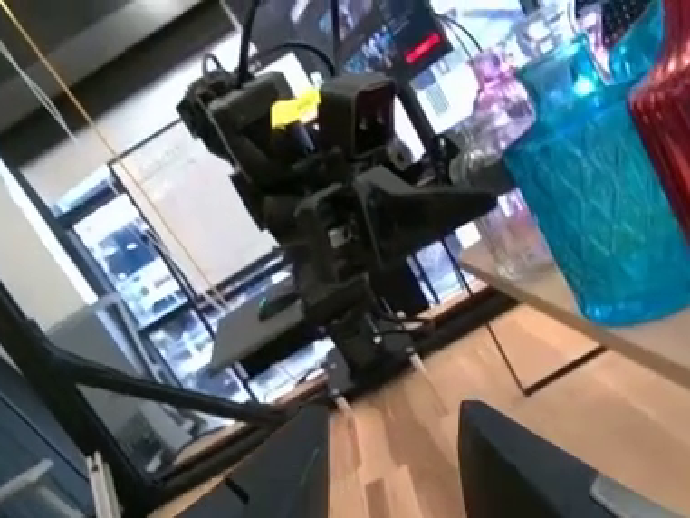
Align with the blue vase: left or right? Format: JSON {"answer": "right"}
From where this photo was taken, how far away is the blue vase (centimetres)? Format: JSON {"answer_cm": 21.4}
